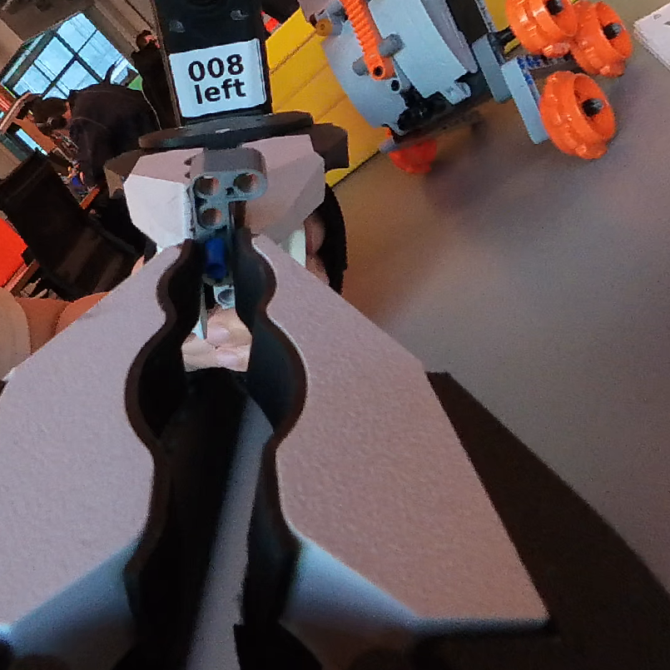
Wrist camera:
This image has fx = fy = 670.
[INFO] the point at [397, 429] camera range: 9 centimeters.
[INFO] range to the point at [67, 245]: 261 centimeters.
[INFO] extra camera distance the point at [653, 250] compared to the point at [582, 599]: 18 centimeters.
